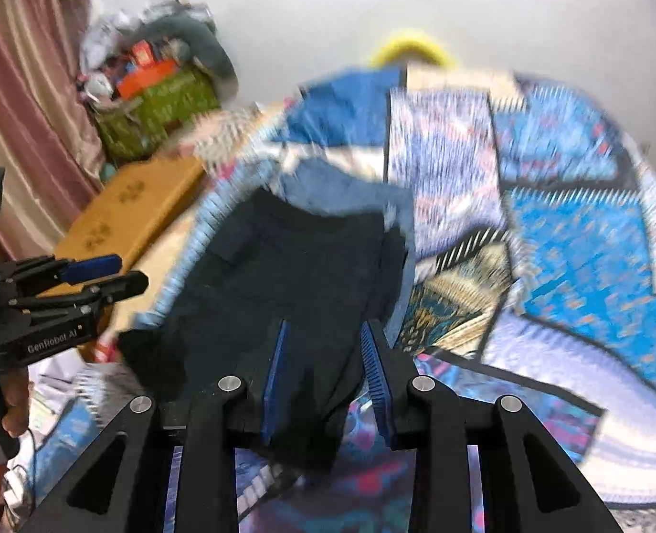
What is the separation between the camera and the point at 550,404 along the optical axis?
0.455 feet

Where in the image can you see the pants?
(291, 274)

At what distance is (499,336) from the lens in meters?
0.165

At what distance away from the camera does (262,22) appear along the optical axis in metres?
0.970

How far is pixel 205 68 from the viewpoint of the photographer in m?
1.111

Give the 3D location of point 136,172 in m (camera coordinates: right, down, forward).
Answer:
(-0.487, -0.238, 0.610)

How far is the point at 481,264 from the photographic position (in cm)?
21.2

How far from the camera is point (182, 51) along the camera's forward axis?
3.189 feet

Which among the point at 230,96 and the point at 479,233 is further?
the point at 230,96

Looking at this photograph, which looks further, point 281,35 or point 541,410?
point 281,35

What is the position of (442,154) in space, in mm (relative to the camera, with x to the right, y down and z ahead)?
(169, -163, 386)

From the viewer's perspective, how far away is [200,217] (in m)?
0.393

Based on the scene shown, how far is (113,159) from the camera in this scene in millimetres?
1247

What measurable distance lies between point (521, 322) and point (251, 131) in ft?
1.788

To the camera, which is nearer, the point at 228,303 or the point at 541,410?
the point at 541,410

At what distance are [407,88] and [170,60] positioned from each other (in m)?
1.212

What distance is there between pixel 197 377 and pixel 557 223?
0.348m

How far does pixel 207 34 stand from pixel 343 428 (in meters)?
1.546

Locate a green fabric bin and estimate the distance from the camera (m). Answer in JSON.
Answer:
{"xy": [161, 112], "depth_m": 1.021}
